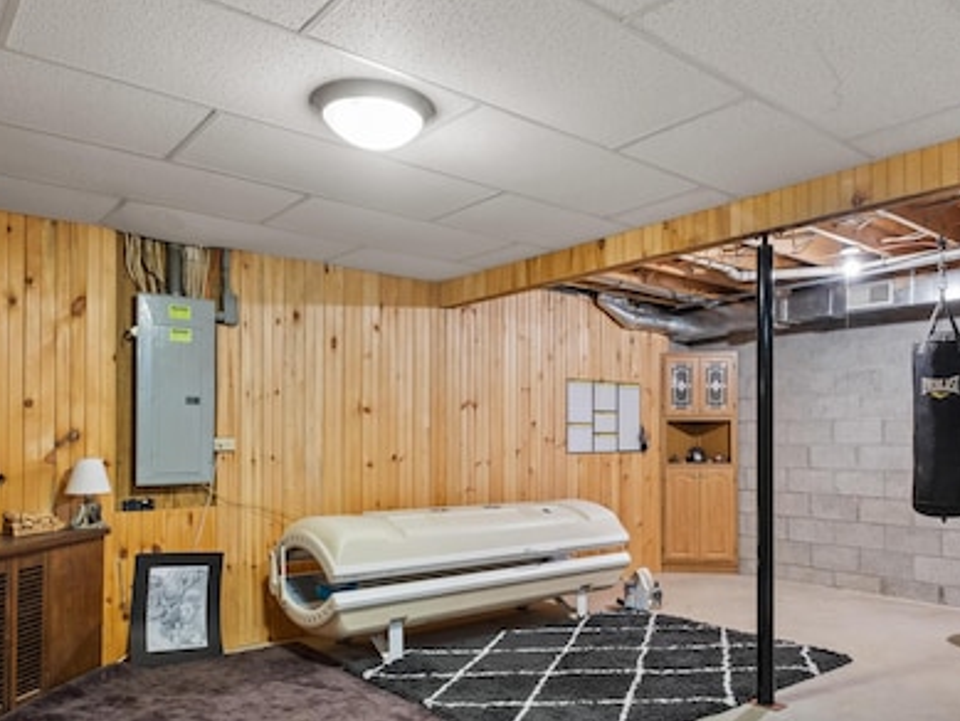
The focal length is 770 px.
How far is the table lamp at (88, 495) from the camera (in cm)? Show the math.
Endpoints: (86, 457), (86, 528)
Actual size: about 36.1 cm
Size in the image = 528 - 457 = 71 px
Distance from the camera = focal length * actual size / size in the image = 770 * 36.1 / 71 = 391.5 cm
